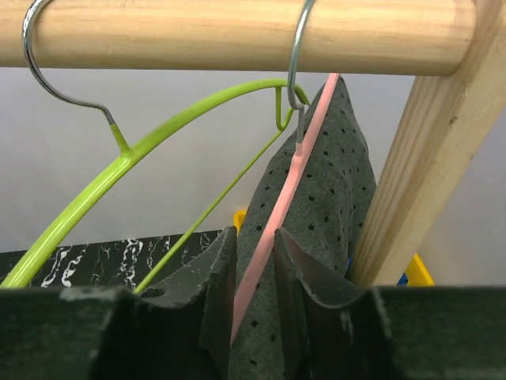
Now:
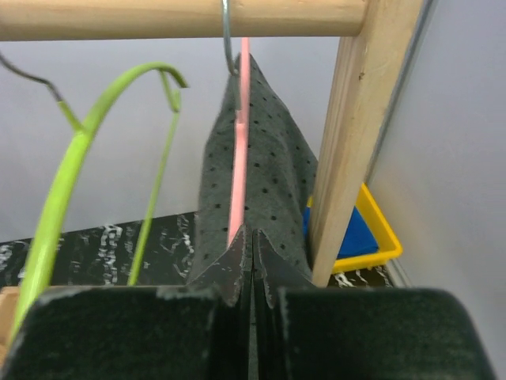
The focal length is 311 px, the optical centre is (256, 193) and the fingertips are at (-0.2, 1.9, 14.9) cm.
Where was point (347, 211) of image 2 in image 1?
[407, 257]
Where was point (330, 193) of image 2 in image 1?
[391, 236]
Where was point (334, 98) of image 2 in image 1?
[404, 137]
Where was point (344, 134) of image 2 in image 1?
[420, 178]
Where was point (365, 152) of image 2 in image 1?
[440, 199]
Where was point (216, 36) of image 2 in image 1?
[286, 71]
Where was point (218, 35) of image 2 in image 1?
[287, 69]
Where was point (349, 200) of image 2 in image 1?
[413, 246]
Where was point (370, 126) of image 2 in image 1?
[452, 172]
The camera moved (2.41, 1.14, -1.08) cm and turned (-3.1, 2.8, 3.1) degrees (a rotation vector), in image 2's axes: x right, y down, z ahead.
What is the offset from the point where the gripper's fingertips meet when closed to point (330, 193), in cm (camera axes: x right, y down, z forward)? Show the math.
Same point in image 1: (391, 236)
Lens distortion: small
With the camera's turn undone = (391, 236) rotated by (3.1, -2.8, -3.1) degrees = (374, 212)
Parallax in x = 374 − 330 = 44 px
Pixels from centre = 374 − 256 = 118 px
Depth = (focal length × move right − pixels from centre × move ahead) ÷ parallax = (311 × 2.41 − 118 × (-1.08)) ÷ 44 = (749.51 − (-127.44)) ÷ 44 = 876.95 ÷ 44 = 19.9 cm
Right of the camera = (x − centre x) × depth ÷ focal length = (330 − 256) × 19.9 ÷ 311 = 4.7 cm
Down from the camera = (y − centre y) × depth ÷ focal length = (193 − 193) × 19.9 ÷ 311 = 0.0 cm
Offset = (right, down, depth) − fingertips = (4.7, 0.0, 19.9) − (-0.2, 1.9, 14.9) = (4.9, -1.9, 5.0) cm
If I closed now, would that point be between the fingertips? no
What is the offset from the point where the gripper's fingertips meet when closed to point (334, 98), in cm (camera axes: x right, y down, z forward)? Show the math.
Same point in image 1: (404, 137)
Lens distortion: small
With the camera's turn undone = (404, 137) rotated by (3.1, -2.8, -3.1) degrees = (384, 113)
Parallax in x = 384 − 334 = 50 px
Pixels from centre = 384 − 256 = 128 px
Depth = (focal length × move right − pixels from centre × move ahead) ÷ parallax = (311 × 2.41 − 128 × (-1.08)) ÷ 50 = (749.51 − (-138.24)) ÷ 50 = 887.75 ÷ 50 = 17.8 cm
Right of the camera = (x − centre x) × depth ÷ focal length = (334 − 256) × 17.8 ÷ 311 = 4.5 cm
Down from the camera = (y − centre y) × depth ÷ focal length = (98 − 193) × 17.8 ÷ 311 = -5.4 cm
Offset = (right, down, depth) − fingertips = (4.5, -5.4, 17.8) − (-0.2, 1.9, 14.9) = (4.7, -7.3, 2.9) cm
If I closed now, would that point be between the fingertips? no
